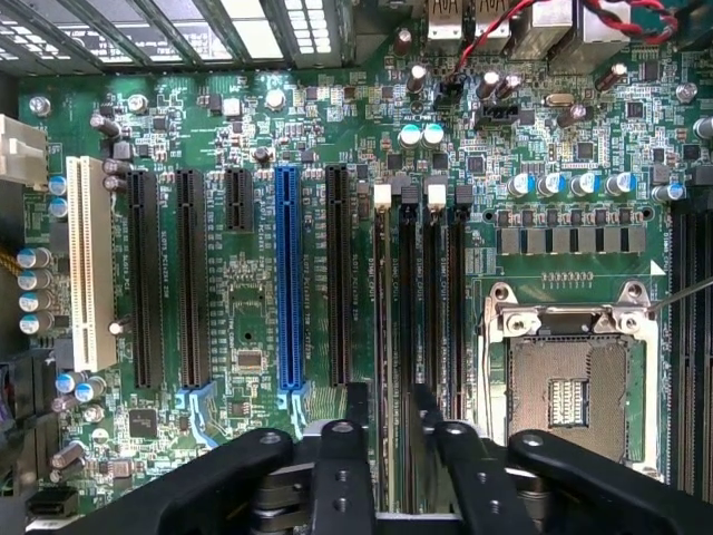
| point <71, 57> distance to camera (mm) | 171 |
| pixel of the bare CPU socket | <568, 390> |
| point-to-point distance point <123, 154>–point <253, 380> (mm) | 111 |
